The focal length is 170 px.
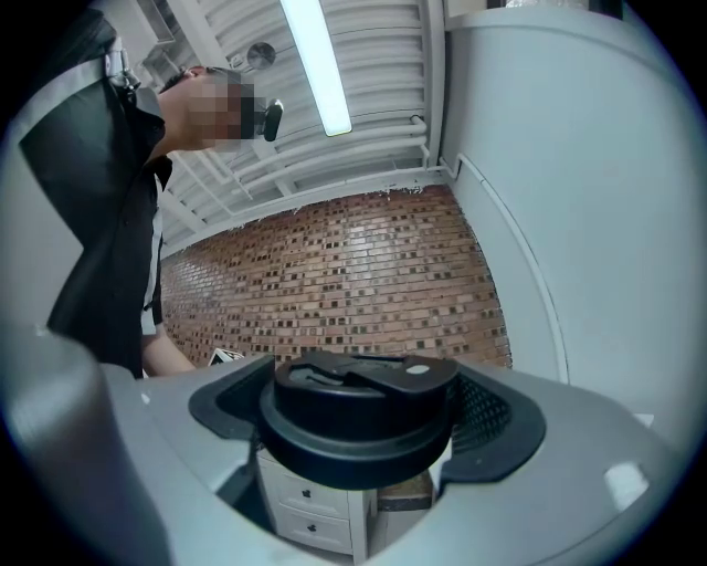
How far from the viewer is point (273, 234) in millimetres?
1540

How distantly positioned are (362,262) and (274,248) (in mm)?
872

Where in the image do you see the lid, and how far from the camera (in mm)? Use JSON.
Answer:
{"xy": [363, 411], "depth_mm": 65}

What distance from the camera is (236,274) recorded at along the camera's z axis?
1.443m

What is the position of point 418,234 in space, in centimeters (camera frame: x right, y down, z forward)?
(45.5, -33.3, 119.7)

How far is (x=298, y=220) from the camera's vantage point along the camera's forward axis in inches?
60.55

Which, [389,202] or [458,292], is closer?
[458,292]

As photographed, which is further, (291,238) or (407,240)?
(291,238)

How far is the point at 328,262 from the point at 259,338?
2.603 feet

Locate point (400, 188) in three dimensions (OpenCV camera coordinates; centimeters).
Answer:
(40.4, -85.7, 144.4)

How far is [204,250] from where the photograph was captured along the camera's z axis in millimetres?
1801

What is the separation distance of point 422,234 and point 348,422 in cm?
129.1

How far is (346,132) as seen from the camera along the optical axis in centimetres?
98.0

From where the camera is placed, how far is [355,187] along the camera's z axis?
1574mm

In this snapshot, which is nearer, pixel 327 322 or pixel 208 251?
pixel 327 322

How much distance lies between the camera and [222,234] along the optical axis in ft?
5.969

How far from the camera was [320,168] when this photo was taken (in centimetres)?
170.5

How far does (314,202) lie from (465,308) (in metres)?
1.624
